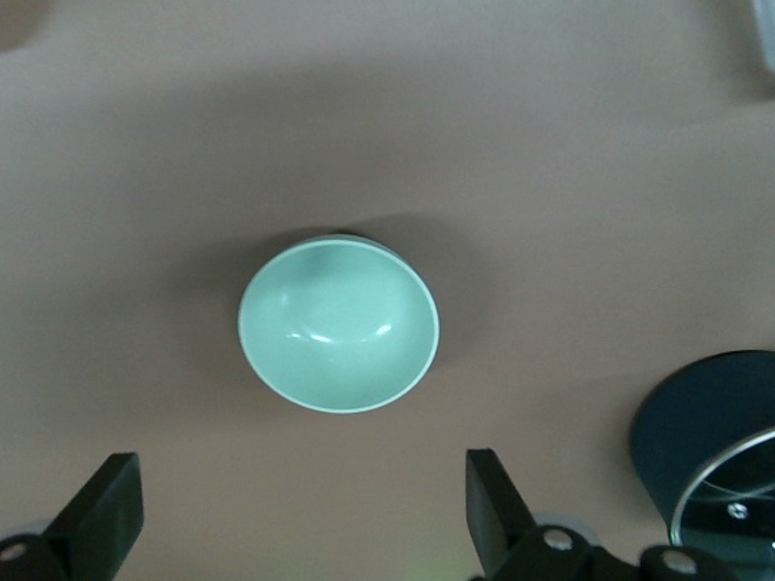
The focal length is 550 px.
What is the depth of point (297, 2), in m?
0.337
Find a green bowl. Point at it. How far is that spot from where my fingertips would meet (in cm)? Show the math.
Where the fingertips would meet: pixel (305, 457), depth ≈ 16.4 cm
Green bowl: pixel (340, 321), depth ≈ 42.1 cm
Forward = object depth - fingertip depth = 42.1 - 16.4 = 25.7 cm
Right of the fingertips ≈ 1.0 cm
Down from the fingertips ≈ -1.0 cm
Straight-line distance = sqrt(forward^2 + right^2 + down^2) = sqrt(25.7^2 + 1.0^2 + (-1.0)^2) = 25.7 cm
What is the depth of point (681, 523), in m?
0.388
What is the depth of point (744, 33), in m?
0.329
